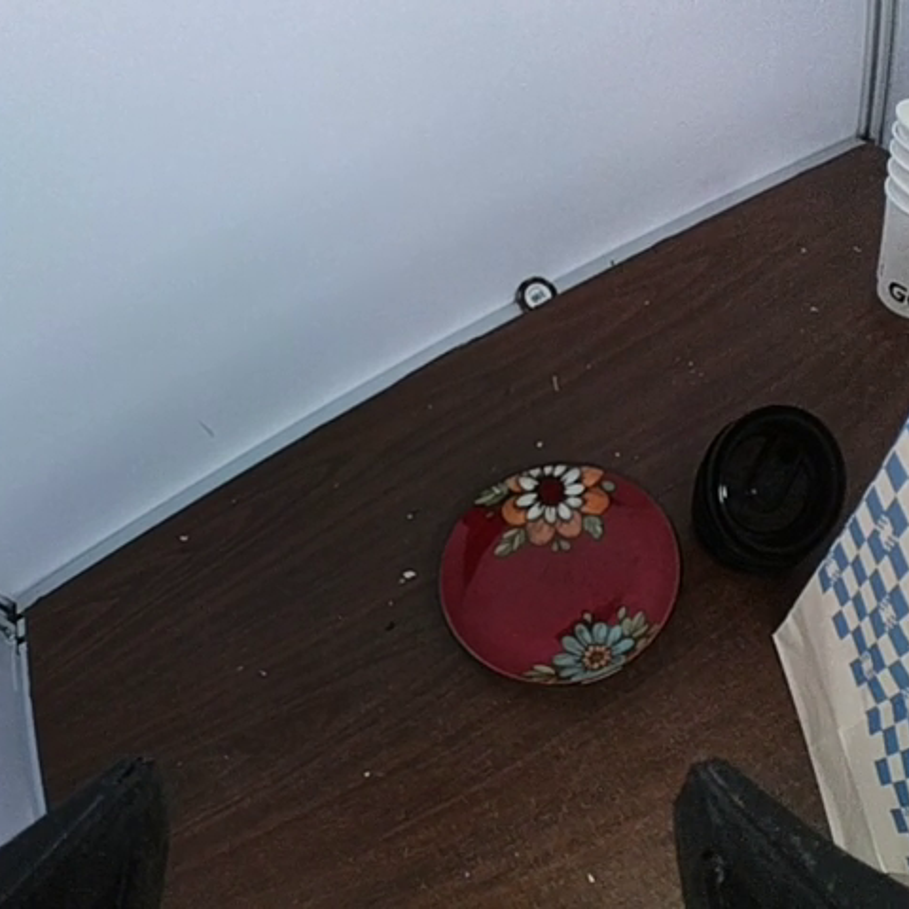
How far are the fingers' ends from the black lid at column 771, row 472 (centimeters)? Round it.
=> 33
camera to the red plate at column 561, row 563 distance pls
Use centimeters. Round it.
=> 41
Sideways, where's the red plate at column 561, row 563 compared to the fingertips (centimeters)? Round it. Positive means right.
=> 9
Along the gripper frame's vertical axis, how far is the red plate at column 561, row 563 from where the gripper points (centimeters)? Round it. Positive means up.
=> -14
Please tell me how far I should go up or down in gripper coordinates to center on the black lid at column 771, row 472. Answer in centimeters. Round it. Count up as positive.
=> -5
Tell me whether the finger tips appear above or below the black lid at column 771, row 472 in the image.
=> below
